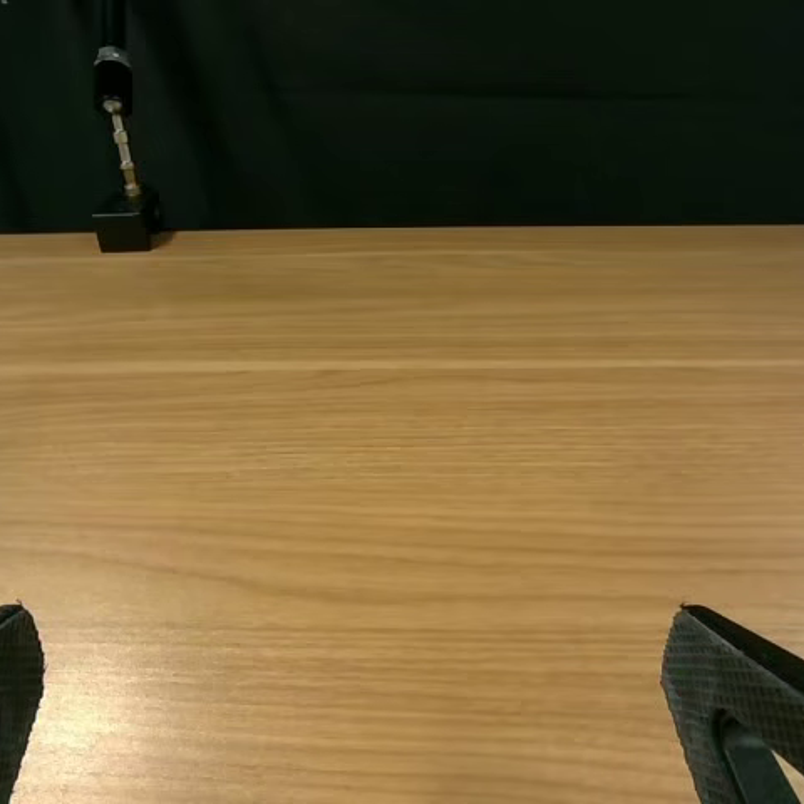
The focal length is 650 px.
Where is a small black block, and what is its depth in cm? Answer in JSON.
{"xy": [128, 221], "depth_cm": 56.4}
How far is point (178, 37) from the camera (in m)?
0.623
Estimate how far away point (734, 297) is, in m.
0.477
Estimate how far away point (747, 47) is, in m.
0.577
